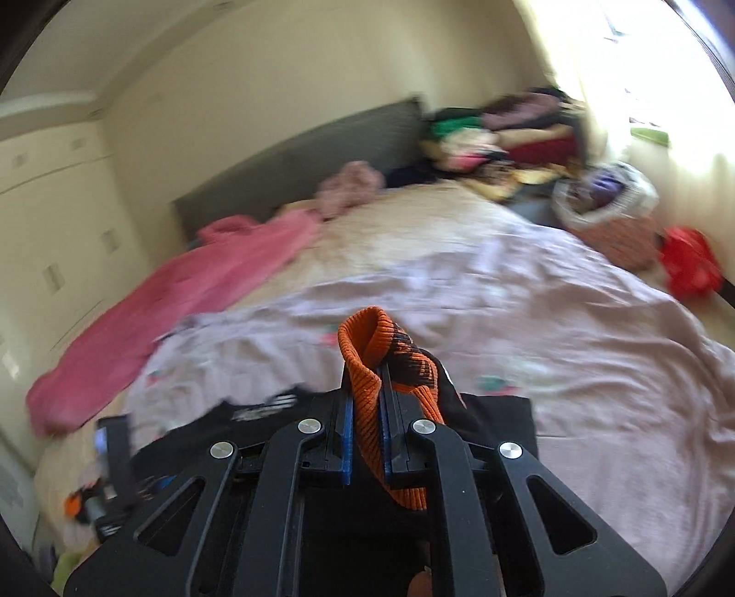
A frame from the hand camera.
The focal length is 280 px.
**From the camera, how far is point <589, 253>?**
Roughly 0.420 m.

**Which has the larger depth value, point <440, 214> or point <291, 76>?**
Point <291, 76>.

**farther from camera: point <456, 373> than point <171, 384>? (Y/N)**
N.

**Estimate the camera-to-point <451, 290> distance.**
Roughly 0.482 m.

